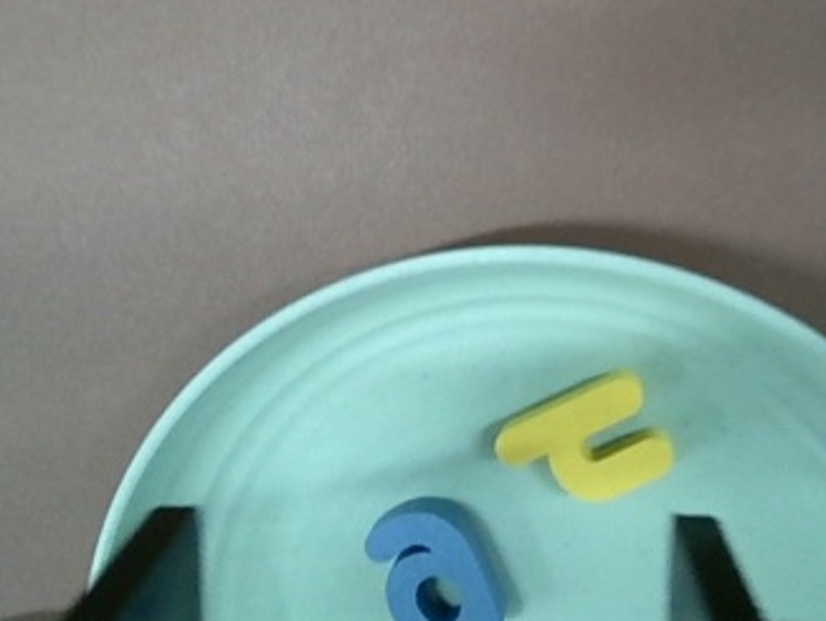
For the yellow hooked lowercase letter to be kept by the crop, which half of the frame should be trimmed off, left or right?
Left
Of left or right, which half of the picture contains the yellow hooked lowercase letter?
Right
